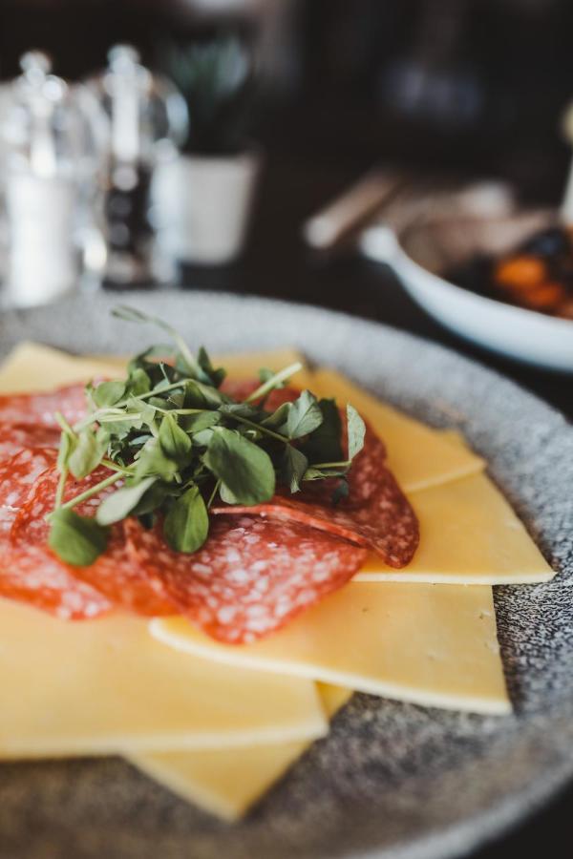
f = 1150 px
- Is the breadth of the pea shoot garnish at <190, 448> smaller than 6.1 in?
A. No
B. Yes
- B
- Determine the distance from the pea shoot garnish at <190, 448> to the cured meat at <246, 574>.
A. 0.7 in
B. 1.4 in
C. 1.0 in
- B
